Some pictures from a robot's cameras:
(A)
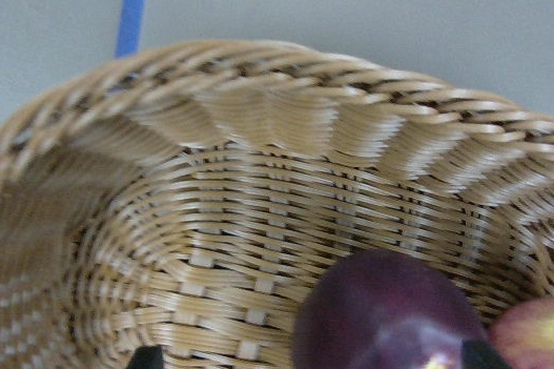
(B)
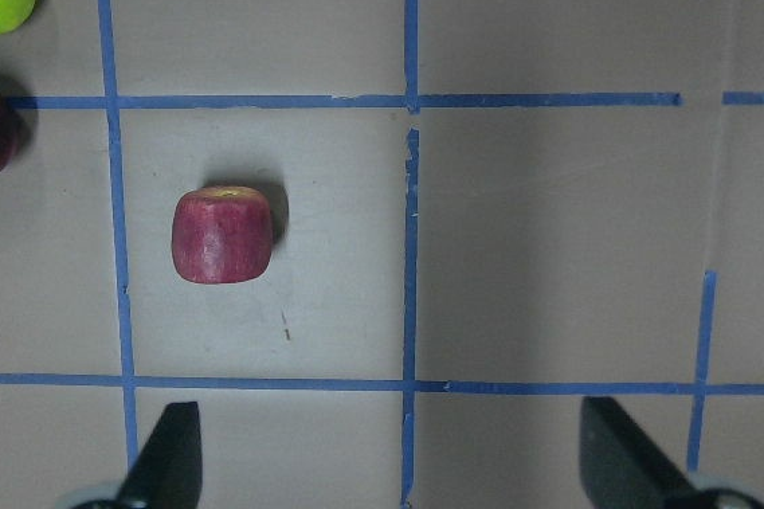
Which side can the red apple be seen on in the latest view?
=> Left.
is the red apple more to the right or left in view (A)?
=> Right.
